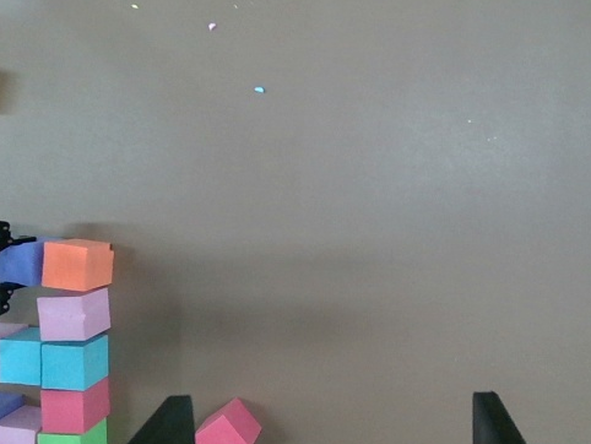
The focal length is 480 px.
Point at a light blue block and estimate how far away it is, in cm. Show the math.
Position in the image: (72, 364)
Endpoints: (75, 342), (75, 389)
Span in the image = 389 - 342 = 47 px
Actual span ~ 6.4 cm
Depth = focal length * actual span / span in the image = 480 * 6.4 / 47 = 65.4 cm
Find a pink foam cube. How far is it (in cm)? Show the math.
Position in the image: (70, 411)
Endpoints: (73, 390), (81, 432)
Span in the image = sqrt((81 - 73)**2 + (432 - 390)**2) = 43 px
Actual span ~ 5.9 cm
Depth = focal length * actual span / span in the image = 480 * 5.9 / 43 = 65.9 cm
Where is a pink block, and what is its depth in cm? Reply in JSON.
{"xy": [224, 438], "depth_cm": 62.6}
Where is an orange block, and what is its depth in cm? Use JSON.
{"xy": [77, 264], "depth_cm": 61.4}
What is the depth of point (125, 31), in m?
0.65
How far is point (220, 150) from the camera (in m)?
0.66
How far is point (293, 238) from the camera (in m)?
0.66
